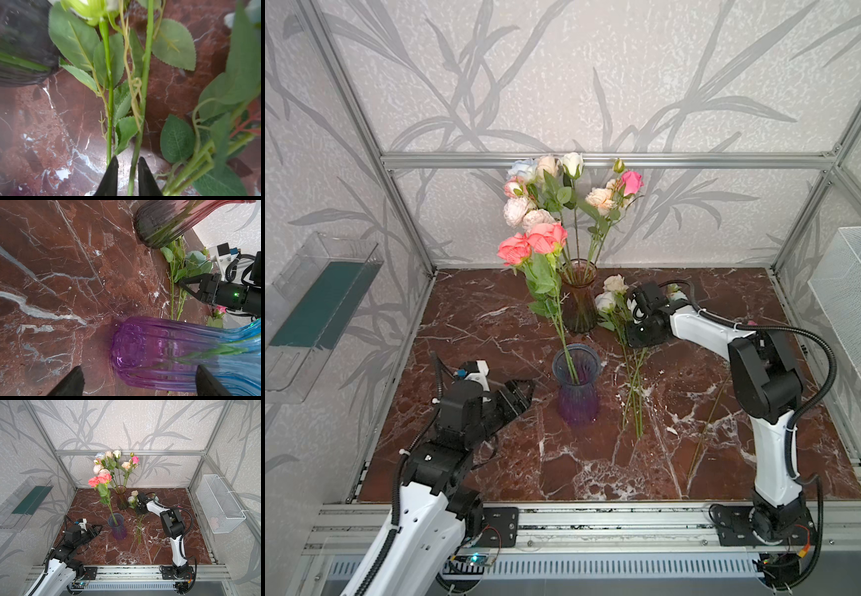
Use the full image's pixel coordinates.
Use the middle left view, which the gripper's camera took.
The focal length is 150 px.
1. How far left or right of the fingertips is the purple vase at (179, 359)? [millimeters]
50 millimeters to the right
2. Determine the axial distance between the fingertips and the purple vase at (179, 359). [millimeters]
Around 58 millimeters
